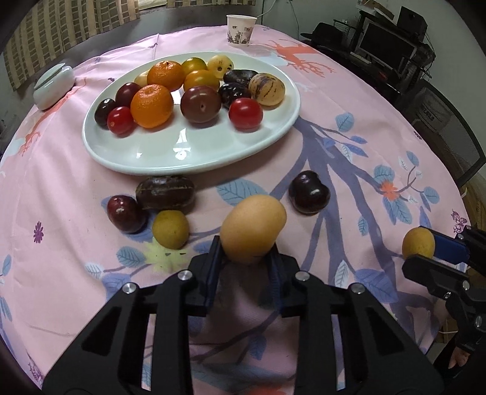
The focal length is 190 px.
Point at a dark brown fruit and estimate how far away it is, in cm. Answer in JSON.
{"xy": [309, 195], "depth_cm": 13.1}
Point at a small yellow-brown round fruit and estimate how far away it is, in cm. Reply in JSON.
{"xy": [171, 225], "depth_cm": 11.2}
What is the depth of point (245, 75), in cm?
20.4
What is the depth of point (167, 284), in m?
0.070
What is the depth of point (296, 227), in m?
0.140
